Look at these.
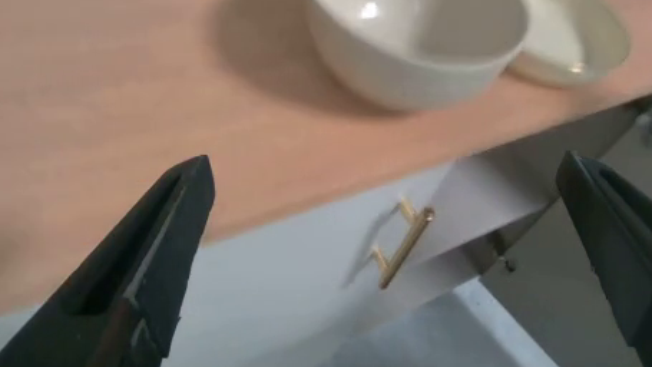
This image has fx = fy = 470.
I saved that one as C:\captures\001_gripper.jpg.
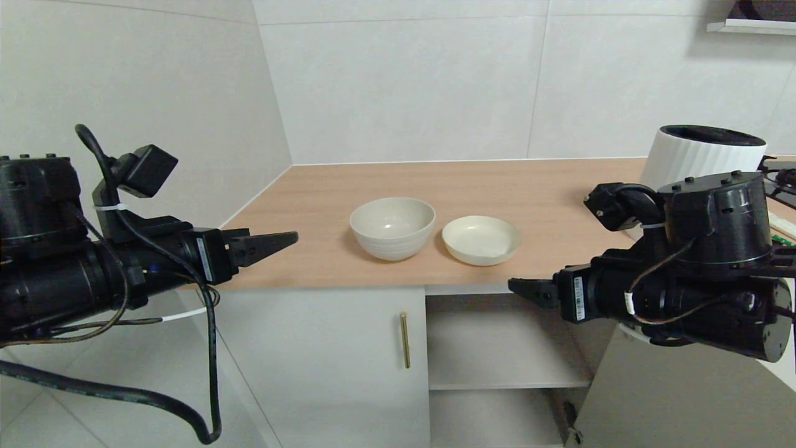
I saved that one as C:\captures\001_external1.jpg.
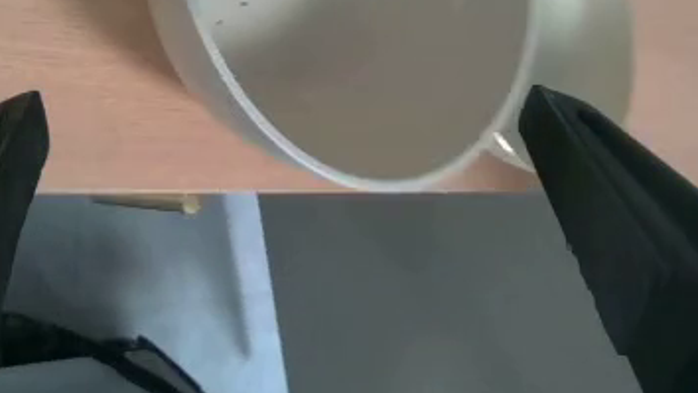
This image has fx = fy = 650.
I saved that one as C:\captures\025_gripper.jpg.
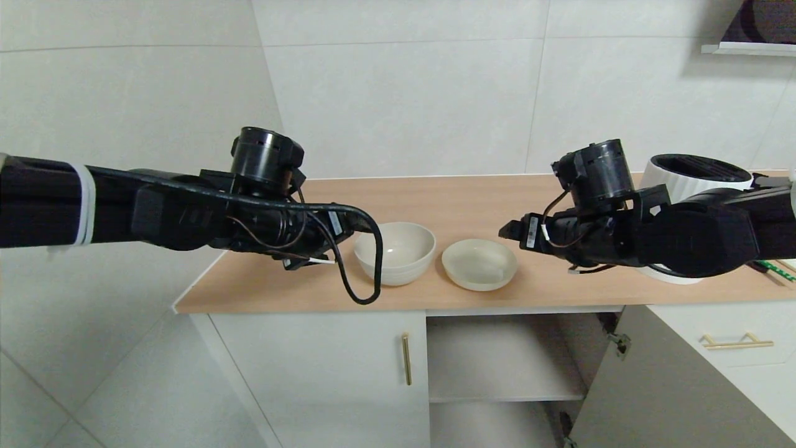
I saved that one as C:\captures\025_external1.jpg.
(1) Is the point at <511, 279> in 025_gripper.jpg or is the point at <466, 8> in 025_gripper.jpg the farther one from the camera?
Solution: The point at <511, 279> in 025_gripper.jpg
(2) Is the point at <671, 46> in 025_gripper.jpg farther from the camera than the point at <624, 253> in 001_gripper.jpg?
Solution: Yes
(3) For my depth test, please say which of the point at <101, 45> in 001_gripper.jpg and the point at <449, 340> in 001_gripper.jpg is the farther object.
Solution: The point at <449, 340> in 001_gripper.jpg
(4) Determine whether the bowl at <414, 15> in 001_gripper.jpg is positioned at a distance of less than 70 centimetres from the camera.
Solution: Yes
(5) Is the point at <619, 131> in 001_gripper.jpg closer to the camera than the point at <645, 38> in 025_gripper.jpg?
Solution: No
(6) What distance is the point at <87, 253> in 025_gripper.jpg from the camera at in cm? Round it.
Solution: 93 centimetres
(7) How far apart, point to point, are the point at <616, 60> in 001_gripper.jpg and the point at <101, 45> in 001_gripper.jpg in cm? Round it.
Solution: 38 centimetres
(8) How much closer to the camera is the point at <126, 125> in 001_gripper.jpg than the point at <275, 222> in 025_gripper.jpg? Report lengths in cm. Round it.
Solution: 76 centimetres
